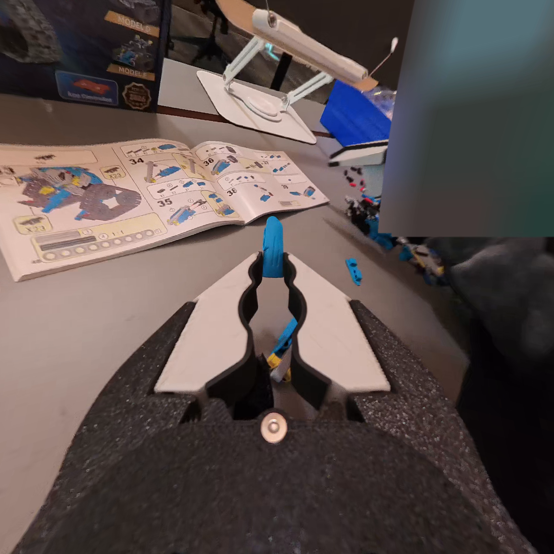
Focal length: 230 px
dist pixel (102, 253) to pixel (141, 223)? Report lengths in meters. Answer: 0.041 m
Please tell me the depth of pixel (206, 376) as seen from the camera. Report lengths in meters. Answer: 0.066 m
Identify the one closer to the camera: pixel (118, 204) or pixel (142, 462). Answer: pixel (142, 462)
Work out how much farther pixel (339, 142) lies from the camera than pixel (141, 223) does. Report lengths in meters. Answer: 0.373 m
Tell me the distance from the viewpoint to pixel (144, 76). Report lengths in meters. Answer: 0.265 m
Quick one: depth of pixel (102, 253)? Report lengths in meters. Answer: 0.177 m
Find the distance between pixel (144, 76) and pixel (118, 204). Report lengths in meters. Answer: 0.177 m
